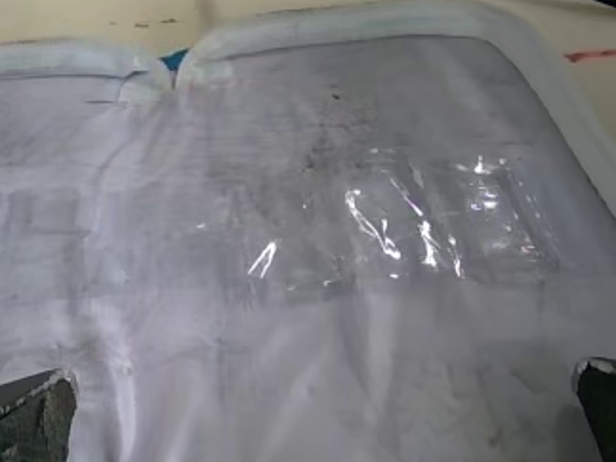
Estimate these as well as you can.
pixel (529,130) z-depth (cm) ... 15.7
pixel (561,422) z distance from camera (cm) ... 10.0
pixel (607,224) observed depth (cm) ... 13.2
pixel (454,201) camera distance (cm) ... 13.7
